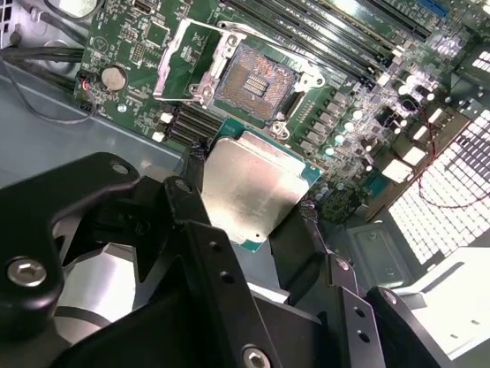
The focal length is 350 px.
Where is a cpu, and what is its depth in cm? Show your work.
Pixel: (251, 187)
Opposite edges: (210, 154), (285, 216)
Apparent span = √((285 − 210)² + (216 − 154)²) = 97 px
Physical span ≈ 4.1 cm
Depth = focal length × physical span / apparent span = 350 × 4.1 / 97 = 14.8 cm
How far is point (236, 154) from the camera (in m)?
0.141
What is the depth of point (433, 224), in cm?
27.8
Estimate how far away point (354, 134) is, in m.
0.329
